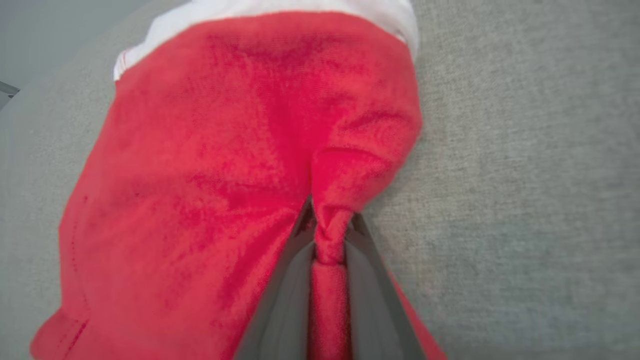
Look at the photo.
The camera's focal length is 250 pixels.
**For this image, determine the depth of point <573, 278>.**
about 0.072 m

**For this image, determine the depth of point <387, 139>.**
about 0.084 m

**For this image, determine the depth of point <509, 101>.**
about 0.088 m

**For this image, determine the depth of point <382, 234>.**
about 0.092 m

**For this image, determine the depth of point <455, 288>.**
about 0.081 m

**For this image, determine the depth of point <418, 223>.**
about 0.089 m

